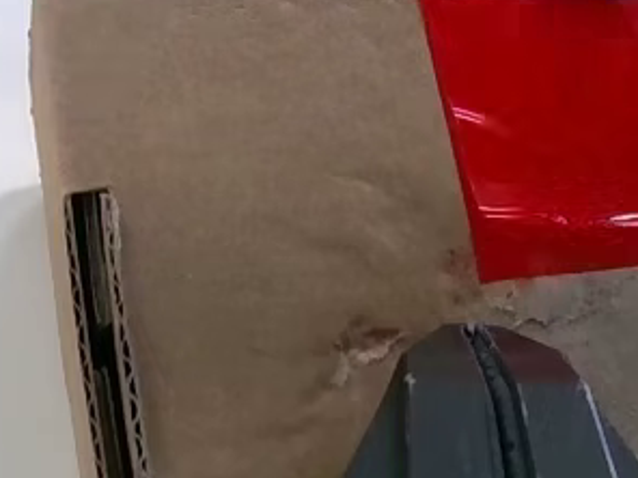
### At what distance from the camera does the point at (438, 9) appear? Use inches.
About 4.8 in.

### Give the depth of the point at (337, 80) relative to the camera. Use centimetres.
11.3 cm.

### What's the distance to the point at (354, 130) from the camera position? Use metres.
Its depth is about 0.111 m.

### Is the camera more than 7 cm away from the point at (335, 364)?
Yes.

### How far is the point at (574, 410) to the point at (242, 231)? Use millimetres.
Just about 47 mm.

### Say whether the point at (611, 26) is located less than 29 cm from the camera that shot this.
Yes.

